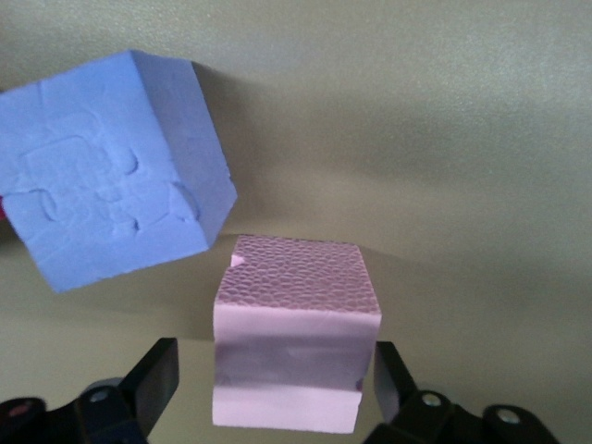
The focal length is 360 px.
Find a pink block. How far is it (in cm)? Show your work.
Location: (297, 310)
Edges: (213, 329), (375, 339)
Apparent size = √((375 - 213)² + (339 - 329)²) = 162 px
True size ≈ 5.8 cm
Distance = focal length × true size / apparent size = 360 × 5.8 / 162 = 12.9 cm
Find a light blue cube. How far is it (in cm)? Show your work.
Location: (116, 185)
Edges: (76, 67), (142, 267)
Apparent size = √((142 - 76)² + (267 - 67)²) = 211 px
True size ≈ 6.1 cm
Distance = focal length × true size / apparent size = 360 × 6.1 / 211 = 10.4 cm
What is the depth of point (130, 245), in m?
0.12
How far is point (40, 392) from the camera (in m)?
0.22
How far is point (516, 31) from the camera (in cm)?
14.5
